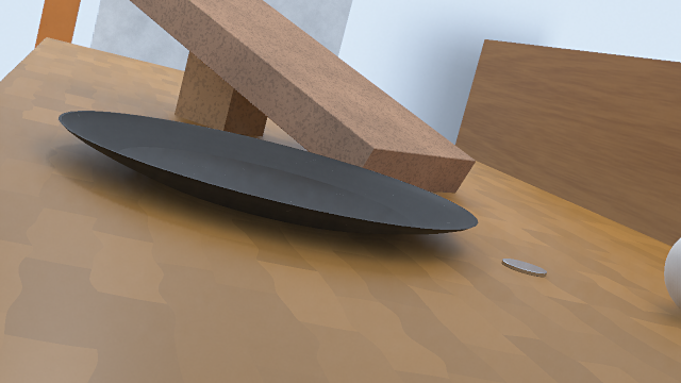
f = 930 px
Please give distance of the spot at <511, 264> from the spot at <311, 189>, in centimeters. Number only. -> 12.1
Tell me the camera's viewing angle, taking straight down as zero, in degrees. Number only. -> 82
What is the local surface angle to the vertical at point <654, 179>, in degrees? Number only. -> 0
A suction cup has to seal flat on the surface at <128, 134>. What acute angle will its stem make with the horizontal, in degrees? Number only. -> 71
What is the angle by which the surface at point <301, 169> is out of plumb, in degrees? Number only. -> 74
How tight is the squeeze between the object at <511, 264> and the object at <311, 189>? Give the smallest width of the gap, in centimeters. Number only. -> 2.2
